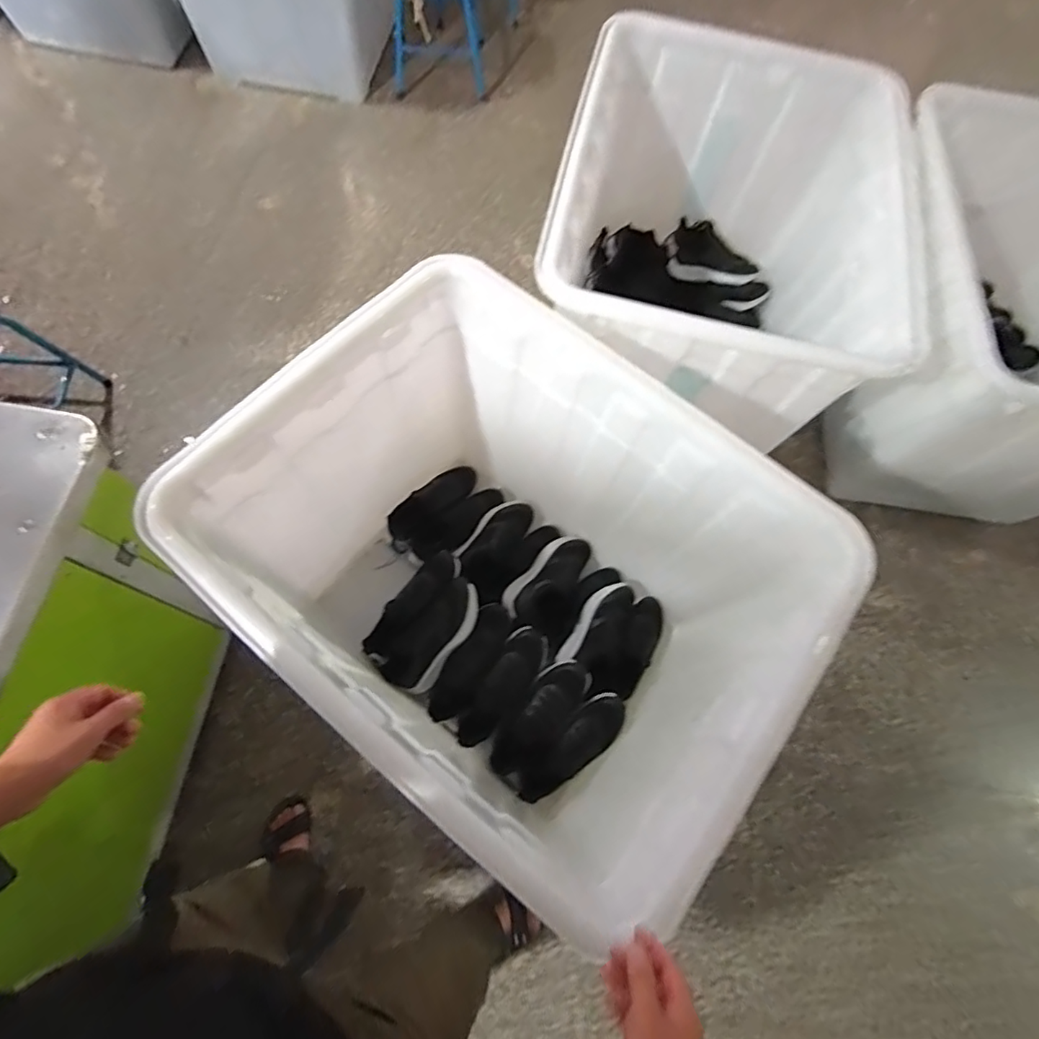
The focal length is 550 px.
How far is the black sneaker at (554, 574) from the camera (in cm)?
140.1
